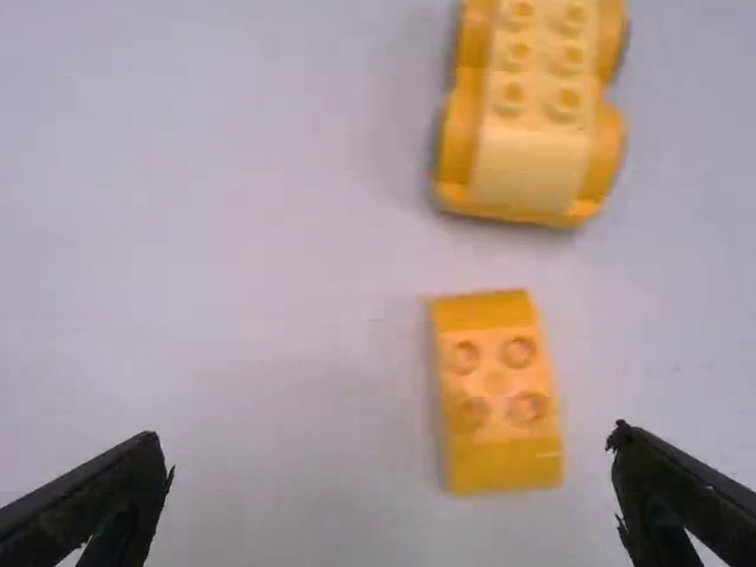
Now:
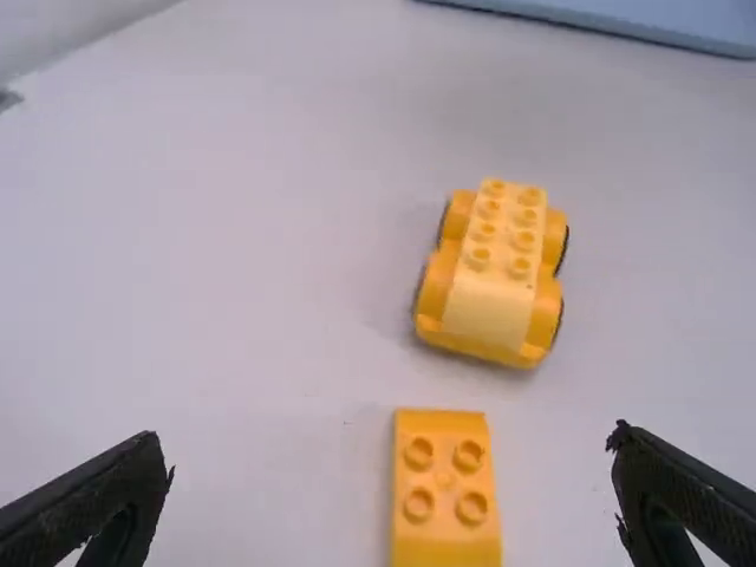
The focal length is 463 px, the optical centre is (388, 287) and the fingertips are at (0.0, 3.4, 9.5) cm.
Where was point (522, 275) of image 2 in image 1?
[570, 116]
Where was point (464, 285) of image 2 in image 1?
[495, 142]
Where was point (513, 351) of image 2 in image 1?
[561, 214]
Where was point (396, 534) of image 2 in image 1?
[447, 443]
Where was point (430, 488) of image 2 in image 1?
[479, 393]
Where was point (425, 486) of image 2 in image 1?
[474, 391]
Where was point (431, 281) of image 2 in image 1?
[451, 137]
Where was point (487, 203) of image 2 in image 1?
[515, 7]
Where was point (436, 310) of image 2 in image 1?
[462, 175]
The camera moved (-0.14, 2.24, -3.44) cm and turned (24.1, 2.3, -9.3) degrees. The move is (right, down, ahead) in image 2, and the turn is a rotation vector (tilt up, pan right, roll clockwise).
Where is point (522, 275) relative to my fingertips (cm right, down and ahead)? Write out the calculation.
Match in image 1: (570, 116)
Lens distortion: small
Corrected for the turn = (570, 116) rotated by (-24.1, -2.3, 9.3) degrees = (549, 346)
Disparity in y = 346 − 275 = 71 px
Pixels from centre = 346 − 287 = 59 px
Depth = (focal length × move down − pixels from centre × move ahead) ÷ disparity = (463 × 2.24 − 59 × (-3.44)) ÷ 71 = (1037.12 − (-202.96)) ÷ 71 = 1240.08 ÷ 71 = 17.5 cm
Right of the camera = (x − centre x) × depth ÷ focal length = (522 − 388) × 17.5 ÷ 463 = 5.1 cm
Down from the camera = (y − centre y) × depth ÷ focal length = (275 − 287) × 17.5 ÷ 463 = -0.5 cm
Offset = (right, down, depth) − fingertips = (5.1, -0.5, 17.5) − (0.0, 3.4, 9.5) = (5.1, -3.9, 8.0) cm
Would the fingertips close on that exact spot? no
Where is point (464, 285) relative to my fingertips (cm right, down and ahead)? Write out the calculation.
Match in image 1: (495, 142)
Lens distortion: small
Corrected for the turn = (495, 142) rotated by (-24.1, -2.3, 9.3) degrees = (478, 358)
Disparity in y = 358 − 285 = 73 px
Pixels from centre = 358 − 287 = 71 px
Depth = (focal length × move down − pixels from centre × move ahead) ÷ disparity = (463 × 2.24 − 71 × (-3.44)) ÷ 73 = (1037.12 − (-244.24)) ÷ 73 = 1281.36 ÷ 73 = 17.6 cm
Right of the camera = (x − centre x) × depth ÷ focal length = (464 − 388) × 17.6 ÷ 463 = 2.9 cm
Down from the camera = (y − centre y) × depth ÷ focal length = (285 − 287) × 17.6 ÷ 463 = -0.1 cm
Offset = (right, down, depth) − fingertips = (2.9, -0.1, 17.6) − (0.0, 3.4, 9.5) = (2.9, -3.5, 8.1) cm
Would the fingertips close on that exact spot? no
